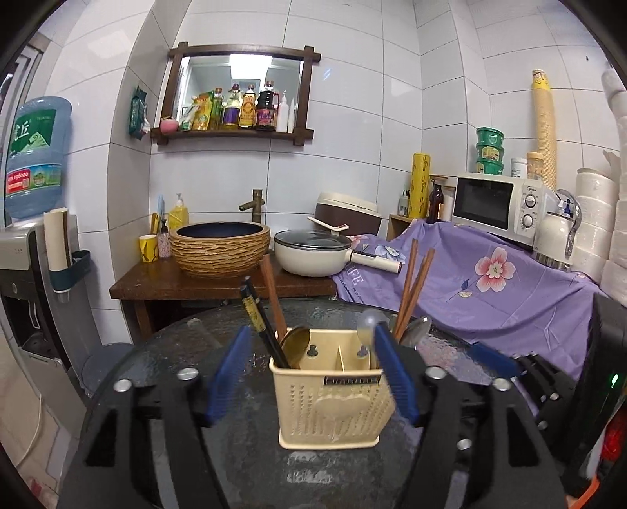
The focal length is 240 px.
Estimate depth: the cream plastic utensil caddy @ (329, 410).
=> 21.6 cm
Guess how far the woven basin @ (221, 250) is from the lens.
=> 70.5 cm
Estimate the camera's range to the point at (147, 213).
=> 93.7 cm
